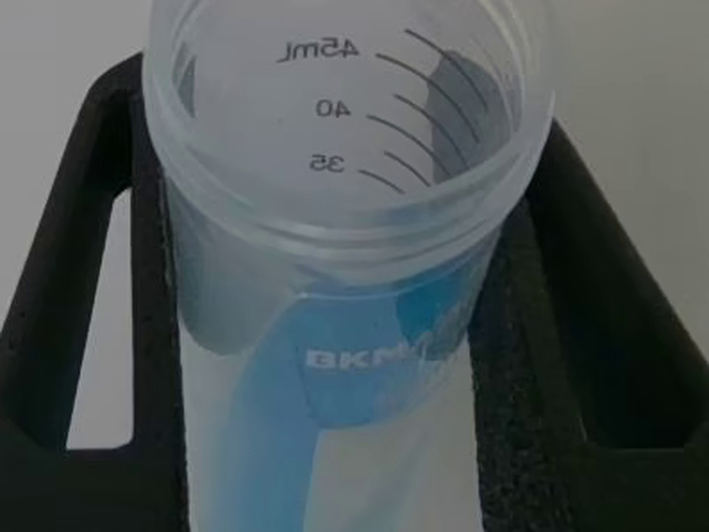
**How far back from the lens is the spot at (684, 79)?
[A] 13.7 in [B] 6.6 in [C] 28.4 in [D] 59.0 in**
[A]

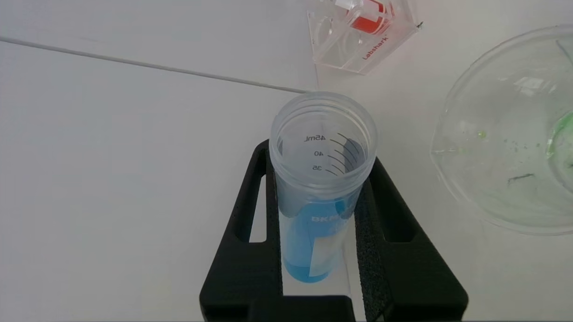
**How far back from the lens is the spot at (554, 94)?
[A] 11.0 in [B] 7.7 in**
[B]

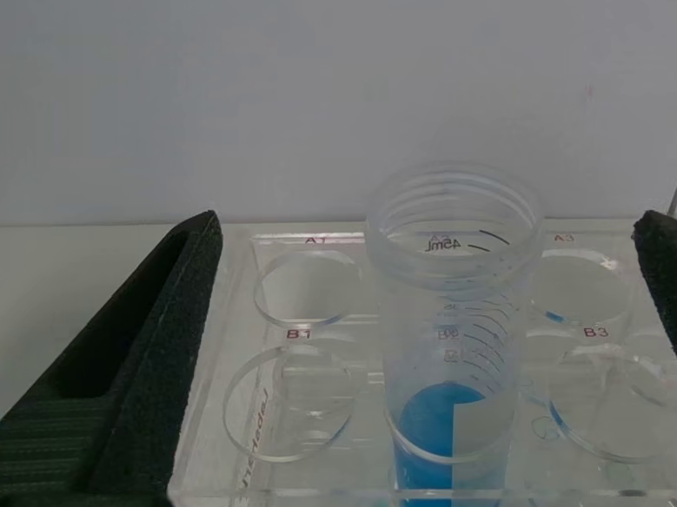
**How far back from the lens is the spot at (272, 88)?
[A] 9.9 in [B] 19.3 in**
[A]

